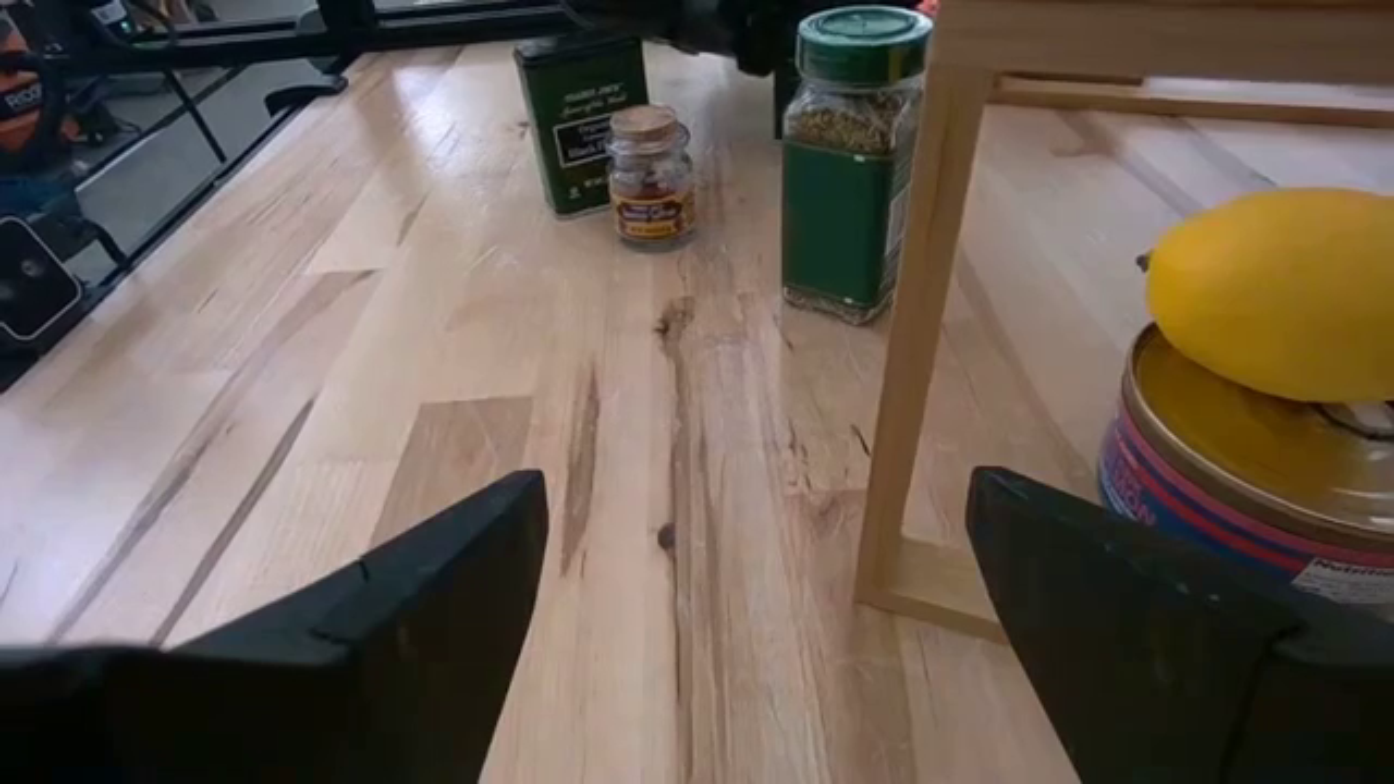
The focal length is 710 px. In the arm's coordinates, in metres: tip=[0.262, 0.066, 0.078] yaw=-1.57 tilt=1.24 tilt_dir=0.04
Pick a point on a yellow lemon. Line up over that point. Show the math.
Yellow lemon: at (1270, 273)
Where the gripper would land: (772, 760)
Offset right in the image ≈ 0.123 m
Offset up in the image ≈ 0.072 m
Image right, in the arm's axes = (cos(yaw), sin(yaw)) = (cos(-1.57), sin(-1.57)) = (0.001, -1.000)
Image up, in the arm's axes = (-sin(yaw), cos(yaw)) = (1.000, 0.001)
Move = offset right · image right + offset up · image up = 0.123 · (0.001, -1.000) + 0.072 · (1.000, 0.001) = (0.072, -0.123) m
New position = tip + move = (0.262, 0.066) + (0.072, -0.123) = (0.334, -0.057) m
Length of the move = √(0.072² + (-0.123)²) = 0.143 m
Lined up already (within 0.02 m)? 0.143 ≥ 0.02, so no
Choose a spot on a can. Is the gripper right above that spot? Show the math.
Can: at (1251, 471)
Where the gripper would land: (772, 760)
Offset right in the image ≈ 0.117 m
Offset up in the image ≈ 0.044 m
Image right, in the arm's axes = (cos(yaw), sin(yaw)) = (cos(-1.57), sin(-1.57)) = (0.001, -1.000)
Image up, in the arm's axes = (-sin(yaw), cos(yaw)) = (1.000, 0.001)
Move = offset right · image right + offset up · image up = 0.117 · (0.001, -1.000) + 0.044 · (1.000, 0.001) = (0.044, -0.117) m
New position = tip + move = (0.262, 0.066) + (0.044, -0.117) = (0.306, -0.051) m
Length of the move = √(0.044² + (-0.117)²) = 0.125 m
Lined up (within 0.02 m)? 0.125 ≥ 0.02, so no
